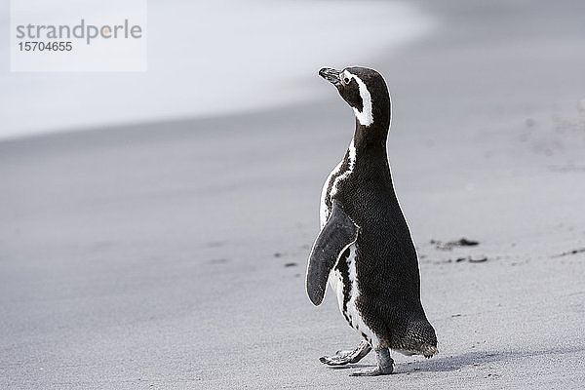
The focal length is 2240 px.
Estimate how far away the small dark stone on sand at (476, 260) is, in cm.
1057.8
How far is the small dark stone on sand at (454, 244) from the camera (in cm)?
1149.2
